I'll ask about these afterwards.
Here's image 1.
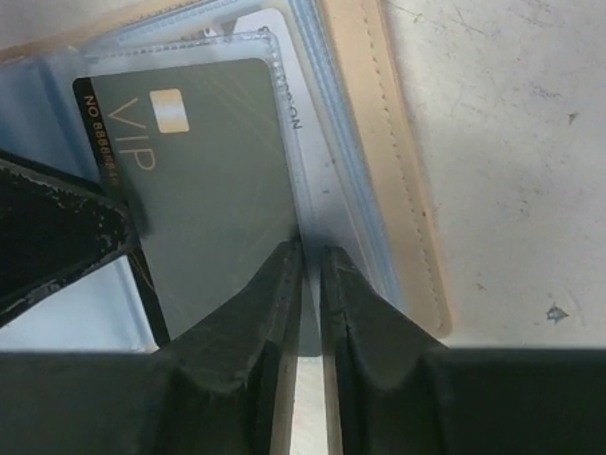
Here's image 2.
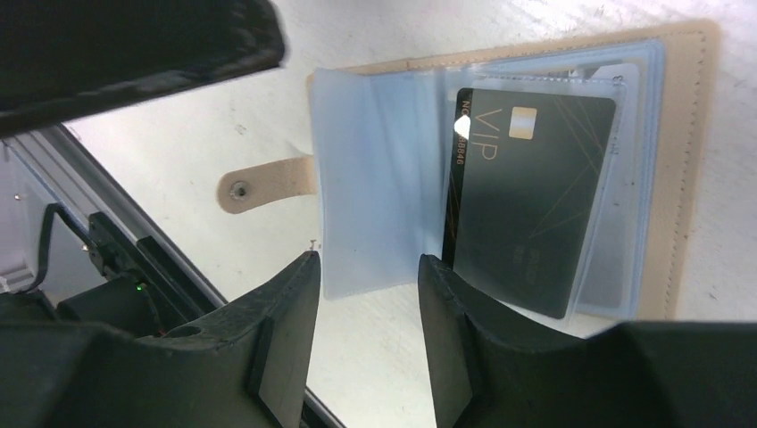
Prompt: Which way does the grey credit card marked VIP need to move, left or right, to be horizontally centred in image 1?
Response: right

